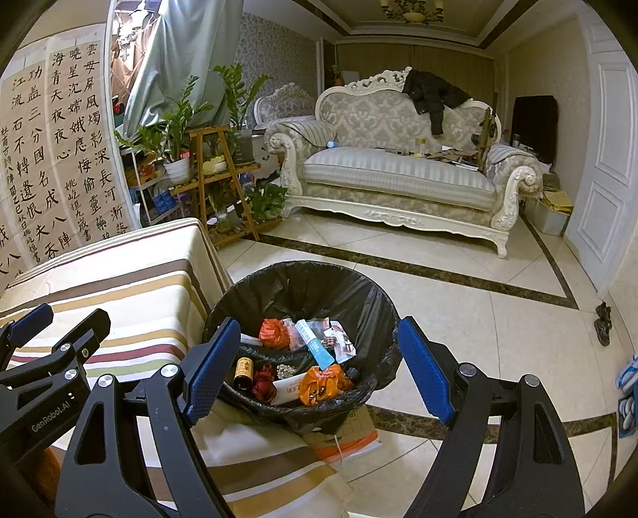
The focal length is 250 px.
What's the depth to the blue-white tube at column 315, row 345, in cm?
34.6 centimetres.
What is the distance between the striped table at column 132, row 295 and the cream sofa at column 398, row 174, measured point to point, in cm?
139.7 centimetres.
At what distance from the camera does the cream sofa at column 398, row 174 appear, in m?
1.336 metres.
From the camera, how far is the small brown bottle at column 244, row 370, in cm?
27.4 centimetres.
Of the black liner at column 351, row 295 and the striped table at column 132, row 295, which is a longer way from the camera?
The black liner.
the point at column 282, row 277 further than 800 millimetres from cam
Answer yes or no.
No.
